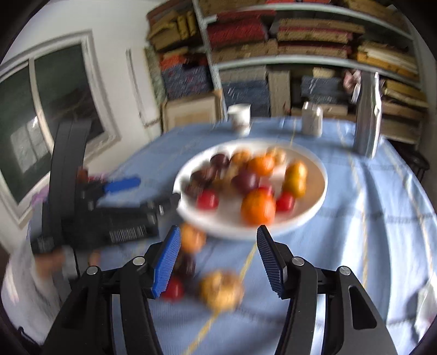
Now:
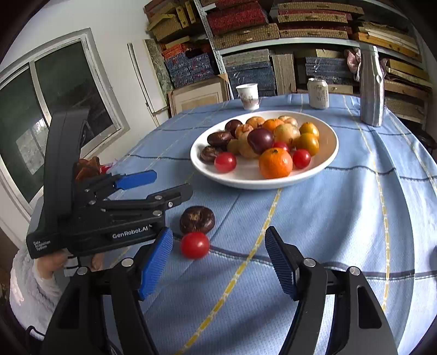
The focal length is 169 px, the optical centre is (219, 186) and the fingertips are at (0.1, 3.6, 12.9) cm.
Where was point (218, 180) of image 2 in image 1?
[197, 225]
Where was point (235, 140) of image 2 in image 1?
[218, 180]
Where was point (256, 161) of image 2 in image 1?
[238, 203]
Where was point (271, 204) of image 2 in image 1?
[248, 253]
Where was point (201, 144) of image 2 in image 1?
[185, 176]
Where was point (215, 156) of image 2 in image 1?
[198, 193]
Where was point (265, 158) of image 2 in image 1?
[247, 203]
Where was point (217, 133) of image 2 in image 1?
[201, 172]
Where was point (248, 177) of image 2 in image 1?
[228, 222]
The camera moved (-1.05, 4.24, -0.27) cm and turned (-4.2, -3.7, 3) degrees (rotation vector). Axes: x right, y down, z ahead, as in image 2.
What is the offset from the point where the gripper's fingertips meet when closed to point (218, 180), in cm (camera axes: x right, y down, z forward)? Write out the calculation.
Same point in image 1: (197, 225)
Lens distortion: small
Without the rotation = (197, 225) rotated by (4.2, 3.7, -3) degrees = (210, 213)
Shift in y = 213 - 180 = 33 px
Pixels from centre = 213 - 186 = 27 px
Depth = (focal length * move down - pixels from centre * move ahead) / shift = (169 * 4.24 - 27 * (-0.27)) / 33 = (716.56 - (-7.29)) / 33 = 723.85 / 33 = 21.9 cm
Right of the camera = (x - centre x) * depth / focal length = (218 - 219) * 21.9 / 169 = -0.1 cm
Down from the camera = (y - centre y) * depth / focal length = (180 - 186) * 21.9 / 169 = -0.8 cm
From the fingertips = (right, down, depth) - fingertips = (-0.1, -0.8, 21.9) - (0.1, 3.6, 12.9) = (-0.2, -4.4, 9.0) cm
Would closing now pinch that exact spot? no
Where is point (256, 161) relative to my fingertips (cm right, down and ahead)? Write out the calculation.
Same point in image 1: (238, 203)
Lens distortion: small
Without the rotation = (238, 203) rotated by (4.2, 3.7, -3) degrees = (250, 189)
Shift in y = 189 - 161 = 28 px
Pixels from centre = 189 - 186 = 3 px
Depth = (focal length * move down - pixels from centre * move ahead) / shift = (169 * 4.24 - 3 * (-0.27)) / 28 = (716.56 - (-0.81)) / 28 = 717.37 / 28 = 25.6 cm
Right of the camera = (x - centre x) * depth / focal length = (256 - 219) * 25.6 / 169 = 5.6 cm
Down from the camera = (y - centre y) * depth / focal length = (161 - 186) * 25.6 / 169 = -3.8 cm
From the fingertips = (right, down, depth) - fingertips = (5.6, -3.8, 25.6) - (0.1, 3.6, 12.9) = (5.5, -7.4, 12.7) cm
Would closing now pinch that exact spot? no
